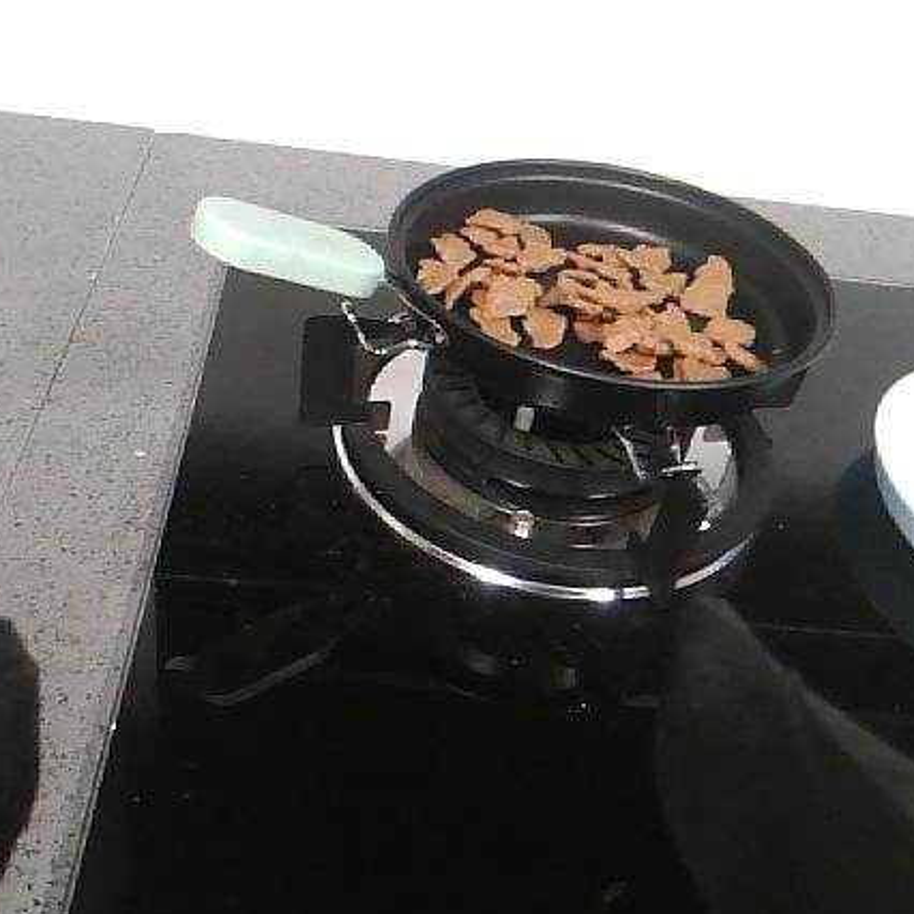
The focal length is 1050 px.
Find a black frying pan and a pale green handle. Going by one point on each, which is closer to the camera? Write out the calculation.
Black frying pan: at (580, 202), depth ≈ 45.4 cm
Pale green handle: at (264, 241), depth ≈ 31.5 cm
Depths: 31.5 < 45.4
Closer to the camera: pale green handle
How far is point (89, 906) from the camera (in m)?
0.275
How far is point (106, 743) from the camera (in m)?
0.313
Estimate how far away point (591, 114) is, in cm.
63.0
